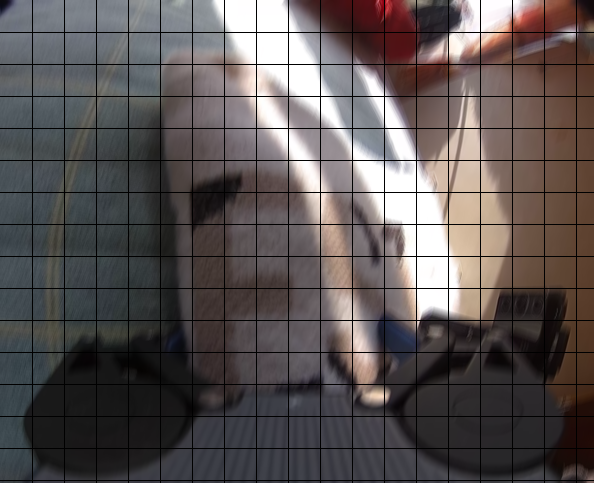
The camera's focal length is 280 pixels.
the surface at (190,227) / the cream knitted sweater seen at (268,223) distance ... 3.3 cm
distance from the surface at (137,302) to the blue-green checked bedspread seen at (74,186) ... 7.4 cm
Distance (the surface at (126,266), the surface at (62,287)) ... 3.9 cm
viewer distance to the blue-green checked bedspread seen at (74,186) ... 11.3 cm
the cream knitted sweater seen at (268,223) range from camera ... 11.0 cm
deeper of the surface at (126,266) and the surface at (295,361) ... the surface at (126,266)
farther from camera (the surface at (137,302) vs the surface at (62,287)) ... the surface at (137,302)
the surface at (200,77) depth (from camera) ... 11.7 cm
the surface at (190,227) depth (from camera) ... 11.0 cm
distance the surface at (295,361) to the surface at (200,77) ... 14.2 cm
